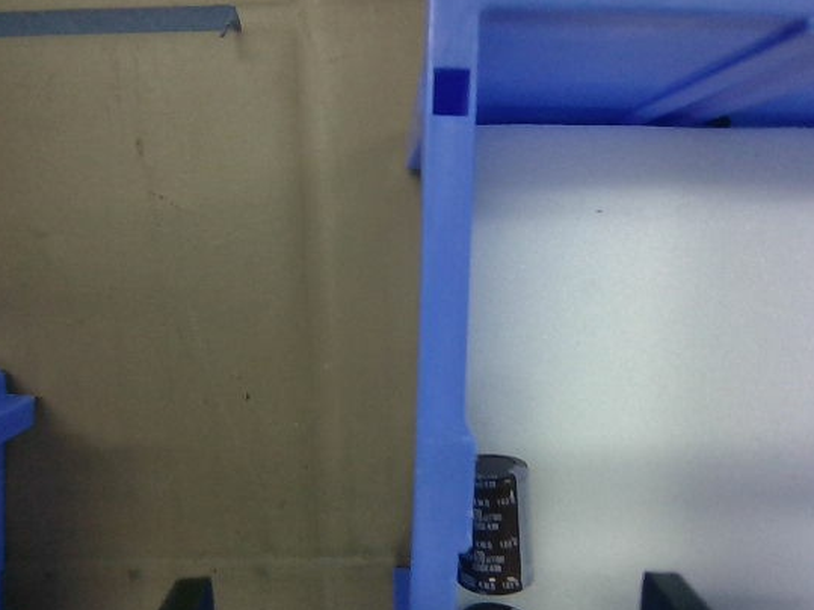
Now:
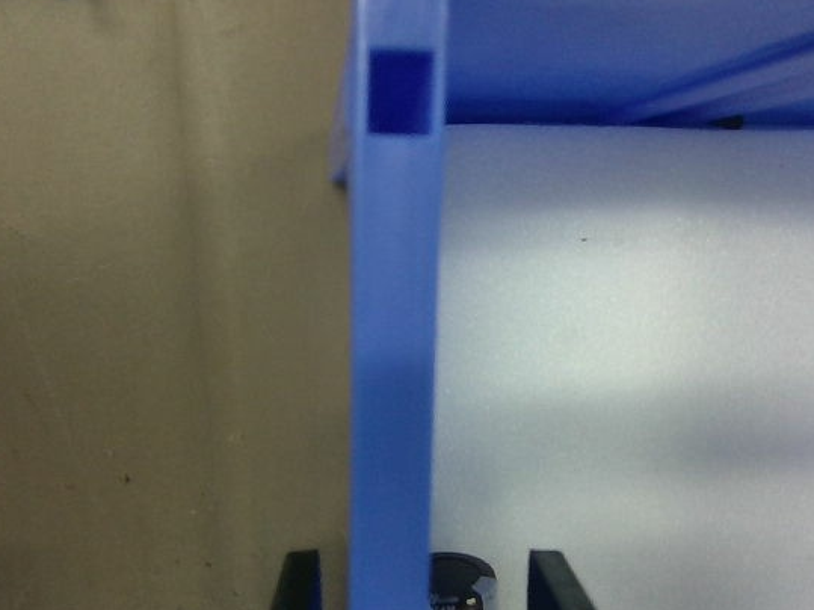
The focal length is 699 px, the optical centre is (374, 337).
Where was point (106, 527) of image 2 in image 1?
[230, 432]
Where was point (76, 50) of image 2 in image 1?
[224, 73]
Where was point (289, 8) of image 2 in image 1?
[378, 41]
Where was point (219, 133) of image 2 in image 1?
[325, 133]
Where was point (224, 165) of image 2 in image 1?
[327, 156]
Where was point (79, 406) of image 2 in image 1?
[215, 337]
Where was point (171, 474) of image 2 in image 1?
[280, 392]
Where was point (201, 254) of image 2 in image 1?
[309, 223]
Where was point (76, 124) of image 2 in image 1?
[222, 127]
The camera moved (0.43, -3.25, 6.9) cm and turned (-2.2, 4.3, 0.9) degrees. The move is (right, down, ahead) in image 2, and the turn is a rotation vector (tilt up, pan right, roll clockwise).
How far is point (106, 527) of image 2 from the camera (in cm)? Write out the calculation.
Same point in image 1: (230, 432)
Lens distortion: small
Corrected for the turn = (230, 432) rotated by (2.2, -4.3, -0.9) degrees = (176, 409)
Parallax in y = 409 - 527 = -118 px
Pixels from centre = 409 - 337 = 72 px
Depth = (focal length · move down - pixels from centre · move ahead) / parallax = (699 · (-3.25) - 72 · 6.9) / (-118) = (-2271.75 - 496.8) / (-118) = -2768.55 / (-118) = 23.5 cm
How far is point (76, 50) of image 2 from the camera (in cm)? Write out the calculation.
Same point in image 1: (224, 73)
Lens distortion: small
Corrected for the turn = (224, 73) rotated by (2.2, -4.3, -0.9) degrees = (161, 39)
Parallax in x = 161 - 76 = 85 px
Pixels from centre = 161 - 374 = -213 px
Depth = (focal length · move right - pixels from centre · move ahead) / parallax = (699 · 0.43 - (-213) · 6.9) / 85 = (300.57 - (-1469.7)) / 85 = 1770.27 / 85 = 20.8 cm
